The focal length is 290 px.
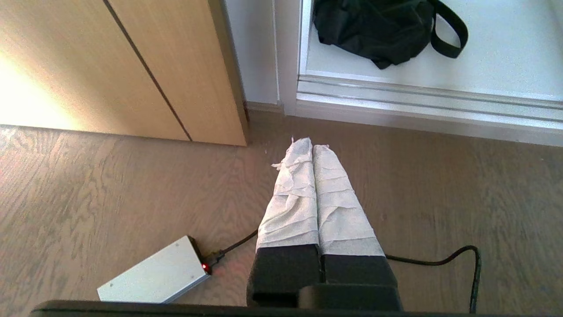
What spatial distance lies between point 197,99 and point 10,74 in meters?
0.394

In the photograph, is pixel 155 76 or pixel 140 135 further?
pixel 140 135

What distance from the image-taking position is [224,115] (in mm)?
667

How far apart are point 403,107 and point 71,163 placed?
0.952 metres

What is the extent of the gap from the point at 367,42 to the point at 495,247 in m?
0.623

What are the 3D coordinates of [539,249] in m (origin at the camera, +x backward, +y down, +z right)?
(-0.690, 0.215, 0.631)

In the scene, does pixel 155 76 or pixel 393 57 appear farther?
pixel 393 57

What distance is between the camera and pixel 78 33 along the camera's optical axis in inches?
18.83

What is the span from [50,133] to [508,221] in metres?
1.300

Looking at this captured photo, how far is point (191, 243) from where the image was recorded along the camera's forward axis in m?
0.661

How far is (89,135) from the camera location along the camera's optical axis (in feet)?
2.748

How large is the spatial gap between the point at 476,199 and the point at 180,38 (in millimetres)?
799

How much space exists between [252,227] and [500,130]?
0.746m

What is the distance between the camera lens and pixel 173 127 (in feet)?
2.430

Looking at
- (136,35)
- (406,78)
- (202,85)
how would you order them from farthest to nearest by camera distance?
(406,78) > (202,85) > (136,35)

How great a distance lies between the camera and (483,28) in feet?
2.934

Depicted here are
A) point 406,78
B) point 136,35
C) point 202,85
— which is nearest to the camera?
point 136,35

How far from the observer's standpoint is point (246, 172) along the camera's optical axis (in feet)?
2.590

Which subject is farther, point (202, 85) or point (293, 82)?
point (293, 82)

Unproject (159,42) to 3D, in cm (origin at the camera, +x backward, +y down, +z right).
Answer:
(-48.3, -20.4, -21.0)

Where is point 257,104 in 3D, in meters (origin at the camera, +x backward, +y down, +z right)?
(-0.805, -0.163, -0.070)

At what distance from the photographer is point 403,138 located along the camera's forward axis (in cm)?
82.9

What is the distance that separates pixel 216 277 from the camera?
2.223 ft
